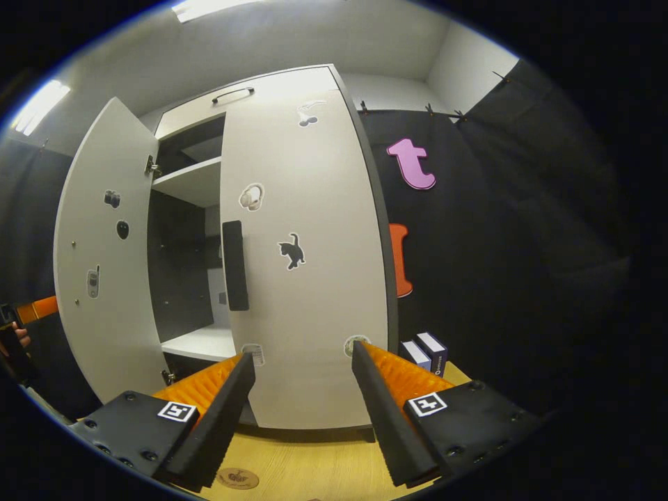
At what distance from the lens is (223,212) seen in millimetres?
337

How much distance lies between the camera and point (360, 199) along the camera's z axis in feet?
1.096

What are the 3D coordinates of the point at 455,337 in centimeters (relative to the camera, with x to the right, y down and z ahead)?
(55.6, 42.1, 81.2)

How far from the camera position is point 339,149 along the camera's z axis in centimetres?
34.5

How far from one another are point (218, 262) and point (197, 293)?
0.476 feet

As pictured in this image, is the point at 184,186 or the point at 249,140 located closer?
the point at 249,140

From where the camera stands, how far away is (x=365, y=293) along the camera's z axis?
32.0 cm

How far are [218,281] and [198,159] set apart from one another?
1.590 feet

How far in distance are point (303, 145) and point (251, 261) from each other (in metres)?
0.243

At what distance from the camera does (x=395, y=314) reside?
315mm

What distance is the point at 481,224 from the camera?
2.734 feet

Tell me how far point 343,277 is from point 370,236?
0.260 feet

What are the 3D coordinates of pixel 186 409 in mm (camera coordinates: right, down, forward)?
(-56, 76, 53)

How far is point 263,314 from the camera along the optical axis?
319mm

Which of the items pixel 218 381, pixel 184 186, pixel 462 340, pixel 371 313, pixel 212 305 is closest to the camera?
pixel 218 381

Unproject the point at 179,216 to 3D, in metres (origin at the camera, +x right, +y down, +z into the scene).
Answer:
(-0.443, -0.117, 0.525)

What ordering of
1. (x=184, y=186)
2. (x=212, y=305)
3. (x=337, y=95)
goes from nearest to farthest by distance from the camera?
(x=337, y=95) < (x=184, y=186) < (x=212, y=305)

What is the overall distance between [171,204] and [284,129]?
403 mm

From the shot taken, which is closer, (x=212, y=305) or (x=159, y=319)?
(x=159, y=319)

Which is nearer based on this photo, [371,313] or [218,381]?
[218,381]

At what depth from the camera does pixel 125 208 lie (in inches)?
11.96

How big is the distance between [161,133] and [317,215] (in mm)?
535

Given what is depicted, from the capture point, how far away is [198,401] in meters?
0.066
